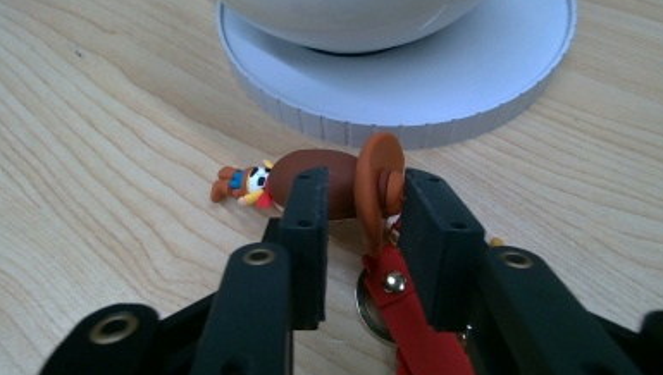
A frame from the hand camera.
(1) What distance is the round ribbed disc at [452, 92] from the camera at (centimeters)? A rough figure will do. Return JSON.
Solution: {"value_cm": 15}
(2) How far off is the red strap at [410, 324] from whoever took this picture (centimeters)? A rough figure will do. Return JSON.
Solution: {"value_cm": 11}
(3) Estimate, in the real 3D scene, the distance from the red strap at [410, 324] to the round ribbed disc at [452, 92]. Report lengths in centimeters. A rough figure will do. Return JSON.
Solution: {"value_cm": 9}
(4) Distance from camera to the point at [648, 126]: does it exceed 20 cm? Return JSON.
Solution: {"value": false}
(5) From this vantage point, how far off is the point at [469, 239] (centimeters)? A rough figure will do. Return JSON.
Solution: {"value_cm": 7}
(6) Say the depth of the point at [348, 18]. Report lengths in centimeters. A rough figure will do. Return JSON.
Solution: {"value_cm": 12}
